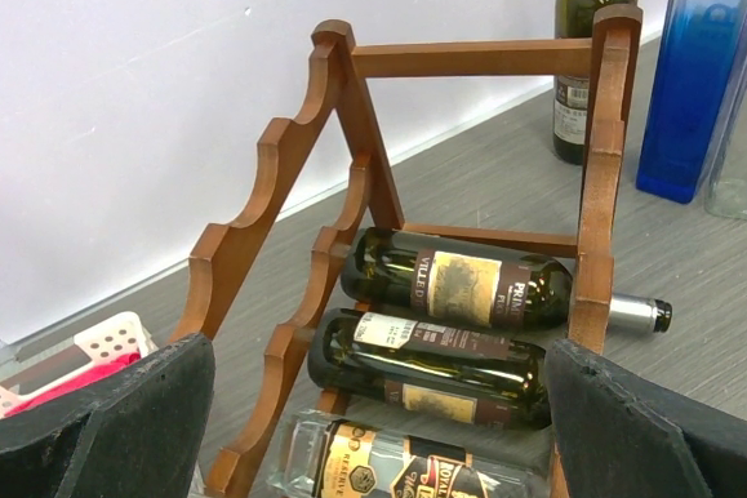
> how far do the fingers have to go forward to get to the wine bottle at <453, 373>
Report lengths in m.
0.142 m
> The wine rack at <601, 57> sideways from the fingers: how far? Report lengths in m.
Right by 0.142 m
> How far ahead of the fingertips, in the direction they point, is the whisky label at <438, 490>? Report lengths in m.
0.053 m
> In the direction the gripper is pointing, how far off is the wine rack? Report lengths in m.
0.258 m
> What's the lateral misalignment of the wine bottle at <453, 373> relative to the jaws? Report lengths in m.
Right by 0.055 m
